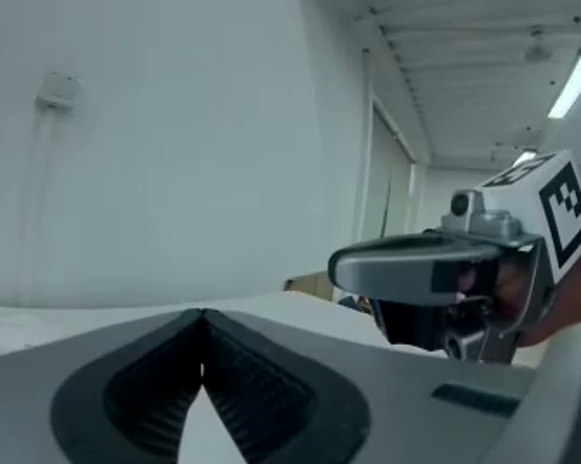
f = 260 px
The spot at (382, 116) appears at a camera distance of 2797 millimetres.
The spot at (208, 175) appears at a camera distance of 765 millimetres.
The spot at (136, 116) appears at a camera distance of 523 millimetres.
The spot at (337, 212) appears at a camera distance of 1648 millimetres.
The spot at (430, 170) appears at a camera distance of 4789 millimetres.
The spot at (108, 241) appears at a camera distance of 538 millimetres.
